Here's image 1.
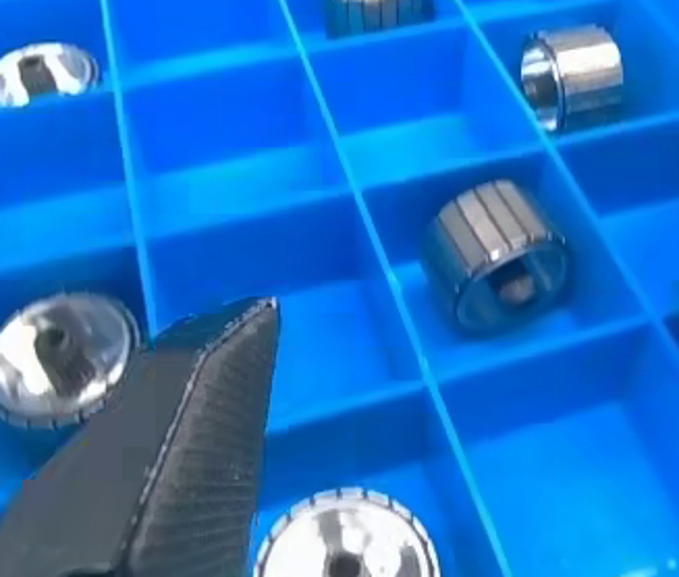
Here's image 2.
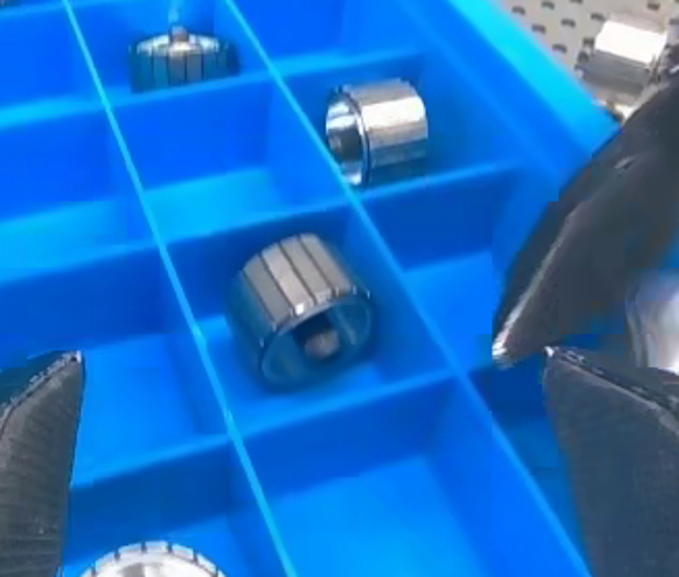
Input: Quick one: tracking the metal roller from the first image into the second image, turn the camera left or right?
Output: Left
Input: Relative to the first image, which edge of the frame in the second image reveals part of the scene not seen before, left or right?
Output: Right
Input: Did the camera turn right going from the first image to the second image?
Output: Yes
